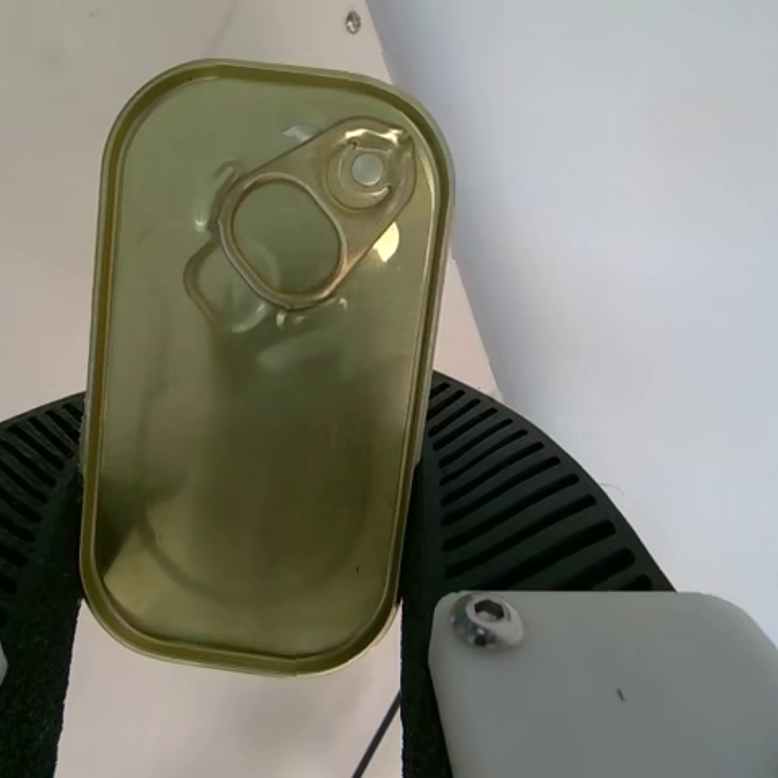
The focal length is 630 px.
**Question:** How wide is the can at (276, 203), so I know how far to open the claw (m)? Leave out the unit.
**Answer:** 0.053

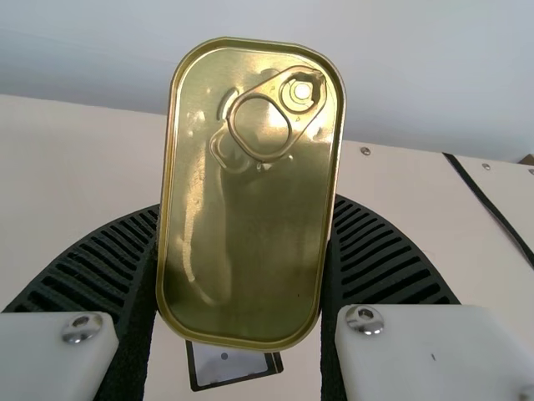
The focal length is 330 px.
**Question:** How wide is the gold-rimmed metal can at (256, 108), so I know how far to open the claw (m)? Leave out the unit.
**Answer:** 0.051

